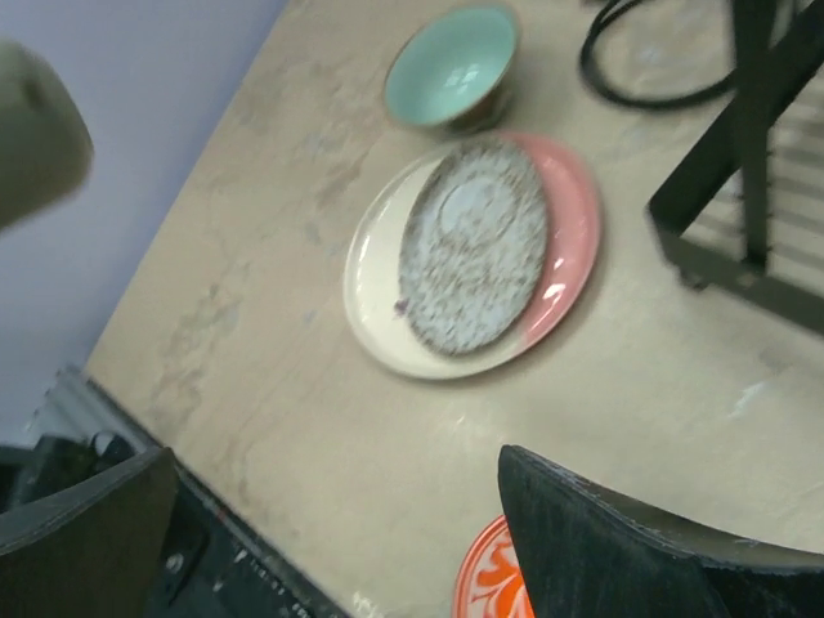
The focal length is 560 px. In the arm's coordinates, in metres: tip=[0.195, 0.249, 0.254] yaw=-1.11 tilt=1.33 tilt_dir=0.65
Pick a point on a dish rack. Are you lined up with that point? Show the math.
Dish rack: pixel (764, 206)
Spot straight below the gripper: (586, 552)
Offset right in the picture ≈ 0.124 m
Offset up in the picture ≈ 0.101 m
Picture right, in the arm's axes = (cos(yaw), sin(yaw)) = (cos(-1.11), sin(-1.11)) = (0.445, -0.896)
Picture up, in the arm's axes = (-sin(yaw), cos(yaw)) = (0.896, 0.445)
Move = offset right × picture right + offset up × picture up = 0.124 × (0.445, -0.896) + 0.101 × (0.896, 0.445) = (0.146, -0.066) m
Target = tip + move = (0.195, 0.249) + (0.146, -0.066) = (0.341, 0.183) m
Length of the move = √(0.146² + (-0.066)²) = 0.160 m
Lined up (within 0.02 m)? 0.160 ≥ 0.02, so no
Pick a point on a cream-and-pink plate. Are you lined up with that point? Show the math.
Cream-and-pink plate: pixel (372, 295)
Spot straight below the gripper: (586, 552)
Offset right in the picture ≈ -0.125 m
Offset up in the picture ≈ 0.212 m
Picture right, in the arm's axes = (cos(yaw), sin(yaw)) = (cos(-1.11), sin(-1.11)) = (0.445, -0.896)
Picture up, in the arm's axes = (-sin(yaw), cos(yaw)) = (0.896, 0.445)
Move = offset right × picture right + offset up × picture up = -0.125 × (0.445, -0.896) + 0.212 × (0.896, 0.445) = (0.134, 0.206) m
Target = tip + move = (0.195, 0.249) + (0.134, 0.206) = (0.329, 0.455) m
Length of the move = √(0.134² + 0.206²) = 0.246 m
Lined up (within 0.02 m)? 0.246 ≥ 0.02, so no
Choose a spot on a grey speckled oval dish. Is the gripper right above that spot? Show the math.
Grey speckled oval dish: pixel (471, 256)
Spot straight below the gripper: (586, 552)
Offset right in the picture ≈ -0.032 m
Offset up in the picture ≈ 0.207 m
Picture right, in the arm's axes = (cos(yaw), sin(yaw)) = (cos(-1.11), sin(-1.11)) = (0.445, -0.896)
Picture up, in the arm's axes = (-sin(yaw), cos(yaw)) = (0.896, 0.445)
Move = offset right × picture right + offset up × picture up = -0.032 × (0.445, -0.896) + 0.207 × (0.896, 0.445) = (0.171, 0.121) m
Target = tip + move = (0.195, 0.249) + (0.171, 0.121) = (0.366, 0.370) m
Length of the move = √(0.171² + 0.121²) = 0.209 m
Lined up (within 0.02 m)? 0.209 ≥ 0.02, so no
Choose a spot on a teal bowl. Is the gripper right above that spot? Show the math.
Teal bowl: pixel (448, 77)
Spot straight below the gripper: (586, 552)
Offset right in the picture ≈ -0.019 m
Offset up in the picture ≈ 0.381 m
Picture right, in the arm's axes = (cos(yaw), sin(yaw)) = (cos(-1.11), sin(-1.11)) = (0.445, -0.896)
Picture up, in the arm's axes = (-sin(yaw), cos(yaw)) = (0.896, 0.445)
Move = offset right × picture right + offset up × picture up = -0.019 × (0.445, -0.896) + 0.381 × (0.896, 0.445) = (0.333, 0.187) m
Target = tip + move = (0.195, 0.249) + (0.333, 0.187) = (0.528, 0.436) m
Length of the move = √(0.333² + 0.187²) = 0.382 m
Lined up (within 0.02 m)? 0.382 ≥ 0.02, so no
